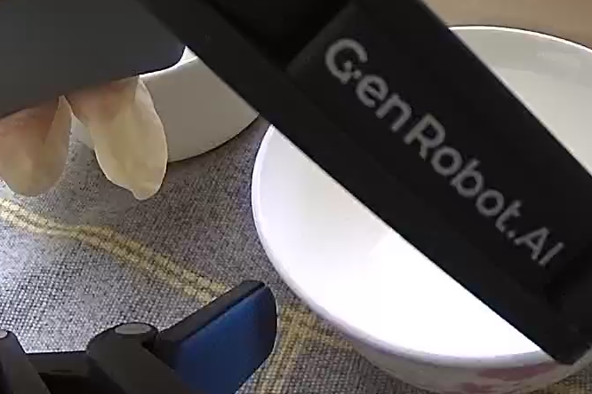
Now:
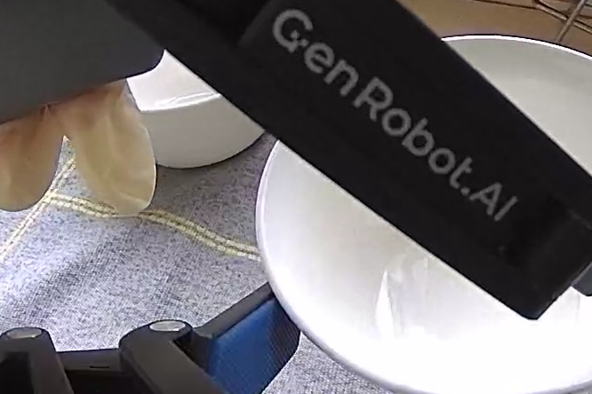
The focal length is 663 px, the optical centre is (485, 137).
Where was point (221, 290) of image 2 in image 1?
hidden
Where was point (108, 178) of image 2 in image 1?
moved
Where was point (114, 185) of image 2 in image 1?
moved
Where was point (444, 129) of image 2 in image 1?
moved
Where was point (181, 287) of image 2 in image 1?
hidden
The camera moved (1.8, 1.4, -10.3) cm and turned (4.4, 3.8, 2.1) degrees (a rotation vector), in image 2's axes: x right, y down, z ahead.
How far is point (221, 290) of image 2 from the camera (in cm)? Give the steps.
In image 1: hidden, so can't triangulate
Depth by eye ≈ 25.9 cm
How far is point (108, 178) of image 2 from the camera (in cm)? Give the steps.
In image 1: it moved, so can't triangulate
Depth by eye ≈ 11.5 cm
